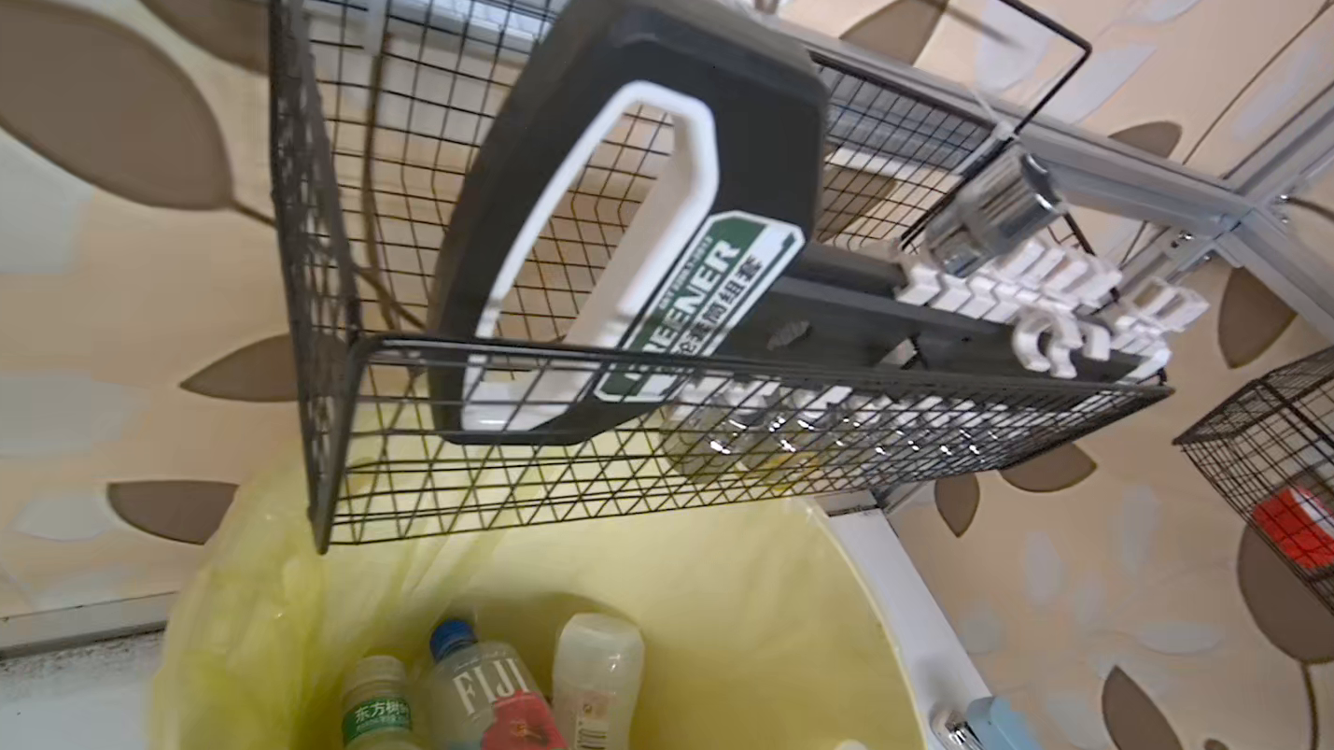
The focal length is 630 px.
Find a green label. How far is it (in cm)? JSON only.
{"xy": [385, 714], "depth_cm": 28.0}
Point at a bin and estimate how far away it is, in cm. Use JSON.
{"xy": [770, 675], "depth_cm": 31.6}
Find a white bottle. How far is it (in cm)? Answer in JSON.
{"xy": [602, 643], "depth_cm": 35.6}
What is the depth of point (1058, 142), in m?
0.38
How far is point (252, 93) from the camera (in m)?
0.23
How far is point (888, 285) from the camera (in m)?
0.19
